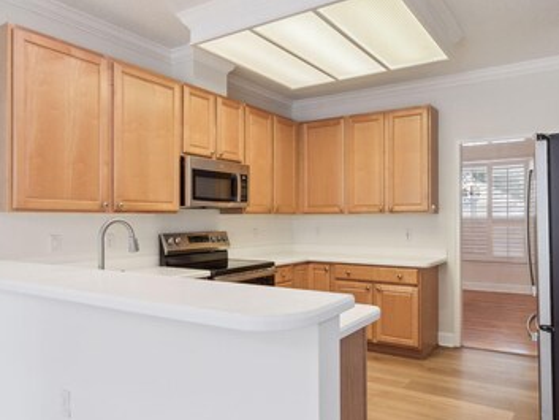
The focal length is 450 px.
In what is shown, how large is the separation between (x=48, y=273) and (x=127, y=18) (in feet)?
6.70

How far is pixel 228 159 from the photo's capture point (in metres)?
4.09

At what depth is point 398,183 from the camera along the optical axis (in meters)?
4.36

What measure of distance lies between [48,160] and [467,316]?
513 centimetres

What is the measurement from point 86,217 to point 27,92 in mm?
955

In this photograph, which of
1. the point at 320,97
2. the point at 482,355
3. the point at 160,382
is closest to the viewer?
the point at 160,382

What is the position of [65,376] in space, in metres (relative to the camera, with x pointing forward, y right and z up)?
(1.97, -0.90, -0.71)

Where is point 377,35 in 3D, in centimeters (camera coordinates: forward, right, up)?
(304, 67, 116)

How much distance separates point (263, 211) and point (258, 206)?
89mm

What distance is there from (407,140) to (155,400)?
346 centimetres

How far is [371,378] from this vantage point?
353 centimetres

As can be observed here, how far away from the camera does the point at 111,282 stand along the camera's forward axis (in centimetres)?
177

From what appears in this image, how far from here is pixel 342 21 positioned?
2.84 m

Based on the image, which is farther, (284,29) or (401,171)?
(401,171)

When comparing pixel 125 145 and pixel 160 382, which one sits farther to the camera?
pixel 125 145

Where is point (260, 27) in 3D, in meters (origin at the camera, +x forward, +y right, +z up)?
(2.94, -0.11, 1.14)

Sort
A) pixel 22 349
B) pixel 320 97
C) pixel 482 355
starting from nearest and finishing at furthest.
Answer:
pixel 22 349 < pixel 482 355 < pixel 320 97

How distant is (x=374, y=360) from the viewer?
398 cm

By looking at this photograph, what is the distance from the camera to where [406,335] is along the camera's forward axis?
394 centimetres

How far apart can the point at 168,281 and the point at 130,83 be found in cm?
191

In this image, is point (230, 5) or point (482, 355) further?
point (482, 355)

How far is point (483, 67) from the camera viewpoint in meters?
4.13

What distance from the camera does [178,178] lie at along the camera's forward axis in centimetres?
354
